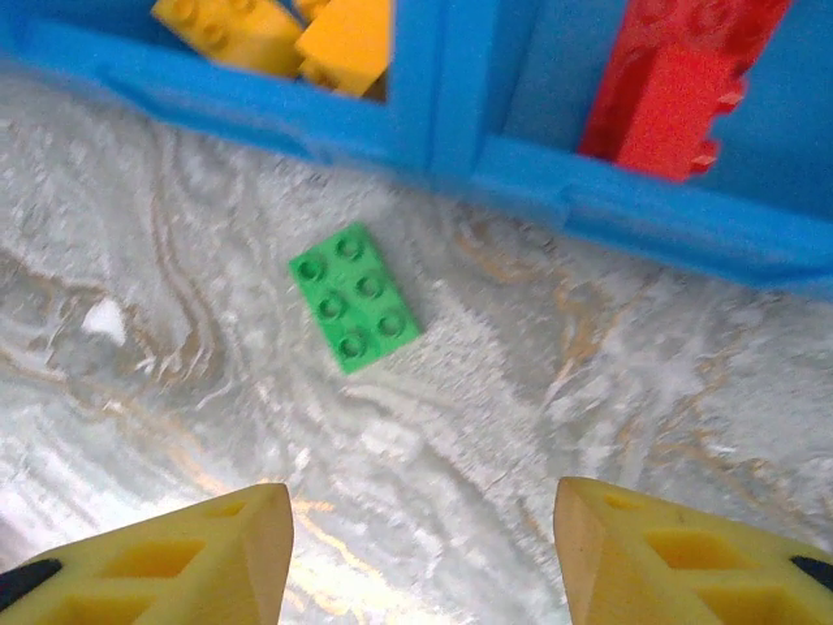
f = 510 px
If you listed the objects in the order a Hebrew reader scans a line, which comes first, the red lego seen at <664, 22> or the green lego seen at <366, 319>?

the red lego

After a 90-degree counterclockwise rotation of the image, is the red plastic brick seen at <690, 83> positioned below or above the green lego seen at <366, 319>?

above

To approach the red lego seen at <664, 22>, should a gripper at the image's centre head left or right in the picture?

right

Moving the red plastic brick seen at <690, 83> away from the photo's centre by pushing: which side is the pusher on, right or left?

left

Between saying the blue bin seen at <102, 48> is on the photo's right and saying it is on the photo's left, which is accurate, the first or the second?

the second

